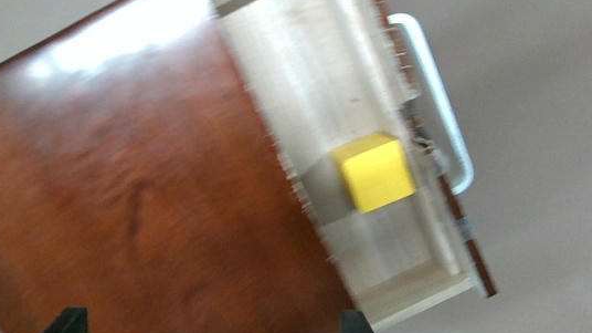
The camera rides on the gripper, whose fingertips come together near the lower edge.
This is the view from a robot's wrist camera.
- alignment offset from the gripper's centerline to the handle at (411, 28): 0.152m right / 0.153m up.
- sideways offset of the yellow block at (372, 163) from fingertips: 0.118m right.
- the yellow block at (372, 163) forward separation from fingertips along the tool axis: 0.193m.
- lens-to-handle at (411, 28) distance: 0.358m.
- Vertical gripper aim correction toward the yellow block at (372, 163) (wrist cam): Up.
